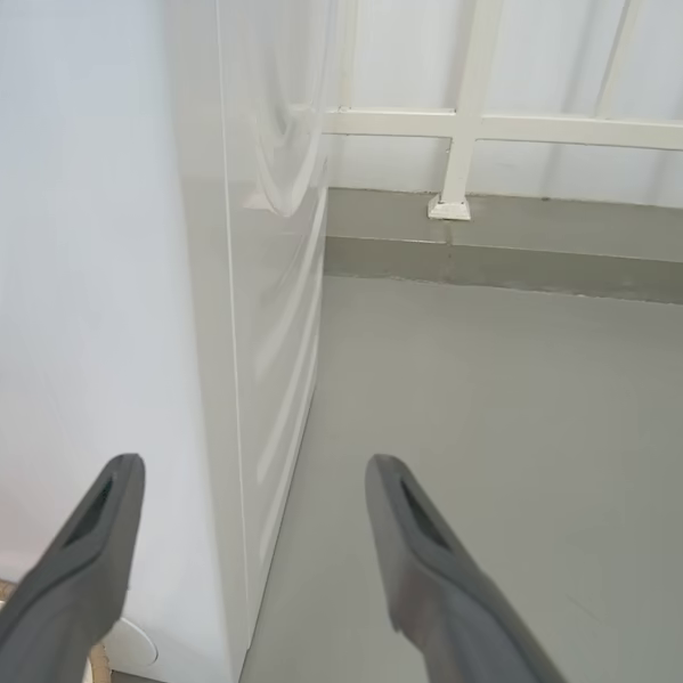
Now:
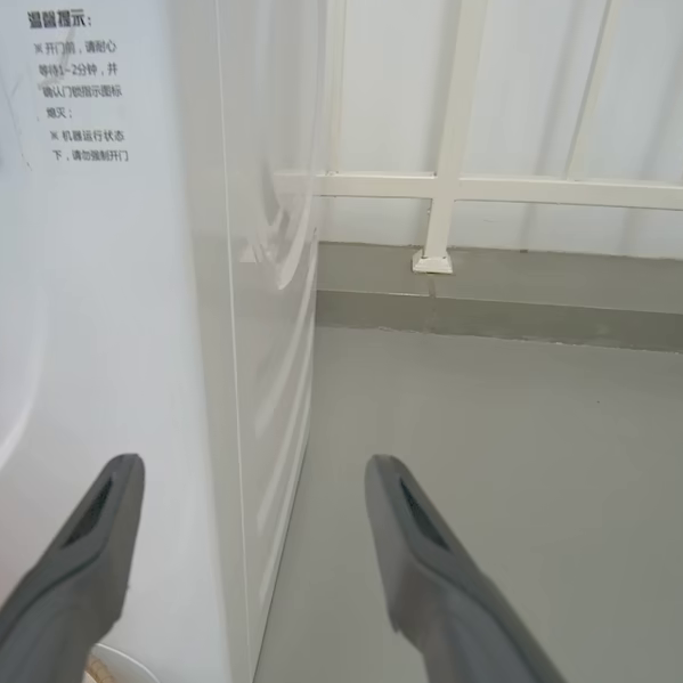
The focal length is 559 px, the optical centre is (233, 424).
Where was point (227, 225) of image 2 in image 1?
[222, 106]
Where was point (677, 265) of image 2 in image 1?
out of view
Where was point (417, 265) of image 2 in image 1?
[433, 210]
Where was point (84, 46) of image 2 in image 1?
out of view
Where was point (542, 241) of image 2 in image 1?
[566, 187]
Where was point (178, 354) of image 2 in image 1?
[160, 262]
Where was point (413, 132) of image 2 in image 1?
[433, 64]
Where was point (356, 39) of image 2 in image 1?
out of view
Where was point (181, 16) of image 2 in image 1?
out of view
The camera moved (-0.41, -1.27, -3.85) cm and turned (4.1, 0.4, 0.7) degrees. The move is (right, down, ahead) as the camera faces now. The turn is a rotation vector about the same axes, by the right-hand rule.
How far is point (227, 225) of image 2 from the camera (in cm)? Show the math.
Same point in image 1: (222, 106)
Lens distortion: small
Corrected for the turn = (222, 106) rotated by (-4.1, -0.4, -0.7) degrees = (215, 157)
Disparity in y = 157 - 225 = -68 px
Pixels from centre = 157 - 424 = -267 px
Depth = (focal length * move down - pixels from centre * move ahead) / disparity = (559 * (-1.27) - (-267) * (-3.85)) / (-68) = (-709.93 - 1027.95) / (-68) = -1737.88 / (-68) = 25.6 cm
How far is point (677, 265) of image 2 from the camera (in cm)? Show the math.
Same point in image 1: out of view, so can't triangulate
Depth ≈ 108.1 cm
